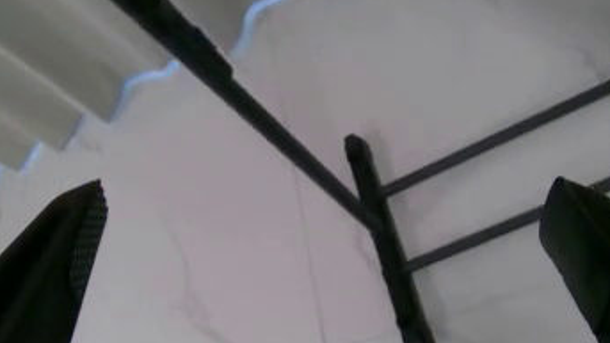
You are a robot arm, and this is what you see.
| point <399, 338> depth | 863 mm |
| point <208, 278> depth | 1091 mm |
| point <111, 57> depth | 1401 mm |
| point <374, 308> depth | 906 mm |
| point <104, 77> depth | 1419 mm |
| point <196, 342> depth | 1037 mm |
